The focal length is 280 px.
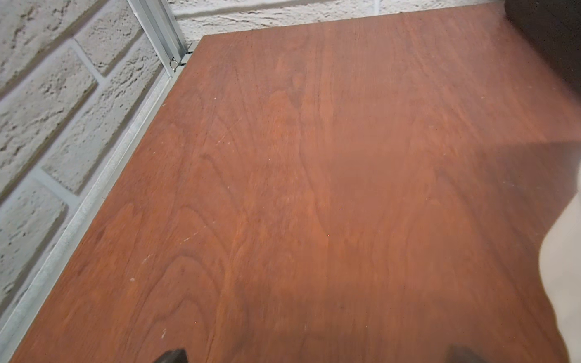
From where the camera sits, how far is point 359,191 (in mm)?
199

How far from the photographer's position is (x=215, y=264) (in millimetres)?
192

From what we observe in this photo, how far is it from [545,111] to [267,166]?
0.750ft

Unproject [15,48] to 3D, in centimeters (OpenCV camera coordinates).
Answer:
(-21.8, -9.9, 25.3)

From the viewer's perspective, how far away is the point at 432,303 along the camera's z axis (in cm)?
14.1

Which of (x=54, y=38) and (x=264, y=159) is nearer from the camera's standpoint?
(x=264, y=159)

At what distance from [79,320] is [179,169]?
126 mm

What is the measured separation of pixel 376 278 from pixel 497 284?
66mm

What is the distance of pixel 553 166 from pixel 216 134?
0.913 ft

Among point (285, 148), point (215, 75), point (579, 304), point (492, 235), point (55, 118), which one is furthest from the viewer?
point (215, 75)

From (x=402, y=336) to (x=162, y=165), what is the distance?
0.803ft

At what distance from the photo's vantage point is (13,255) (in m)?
0.222

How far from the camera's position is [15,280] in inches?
8.65

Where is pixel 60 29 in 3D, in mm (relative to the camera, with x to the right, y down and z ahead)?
(-213, -133, 293)

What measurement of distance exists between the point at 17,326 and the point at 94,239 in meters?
0.070

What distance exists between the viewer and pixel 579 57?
0.673 feet

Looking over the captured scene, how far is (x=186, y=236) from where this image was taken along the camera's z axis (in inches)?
8.43

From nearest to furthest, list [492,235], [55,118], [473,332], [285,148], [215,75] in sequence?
[473,332] < [492,235] < [285,148] < [55,118] < [215,75]

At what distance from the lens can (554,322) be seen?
12.1 centimetres

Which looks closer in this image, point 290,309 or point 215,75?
point 290,309

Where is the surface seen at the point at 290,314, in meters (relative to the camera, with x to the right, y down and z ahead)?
(0.001, 0.073, 0.158)

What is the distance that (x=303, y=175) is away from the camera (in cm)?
22.2

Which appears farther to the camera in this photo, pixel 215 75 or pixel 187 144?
pixel 215 75
